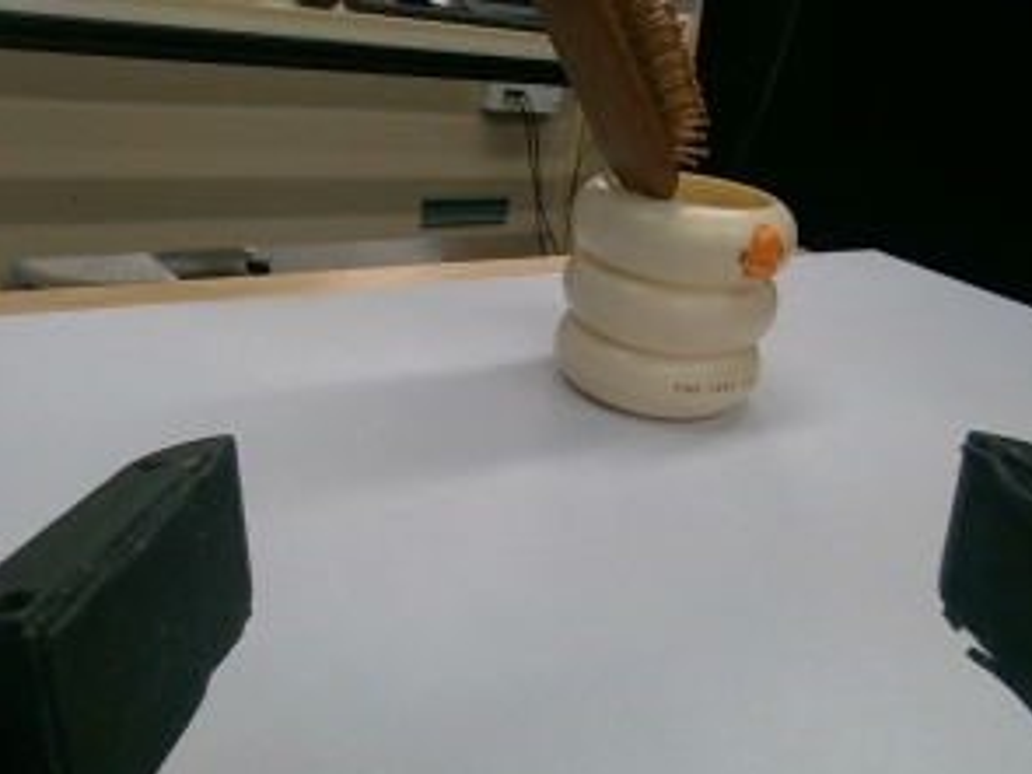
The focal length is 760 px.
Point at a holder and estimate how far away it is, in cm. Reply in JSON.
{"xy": [673, 299], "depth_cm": 32.4}
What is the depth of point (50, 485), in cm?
25.8
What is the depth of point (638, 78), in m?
0.28
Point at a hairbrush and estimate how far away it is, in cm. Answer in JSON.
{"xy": [627, 85], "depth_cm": 28.2}
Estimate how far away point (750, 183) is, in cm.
151.6
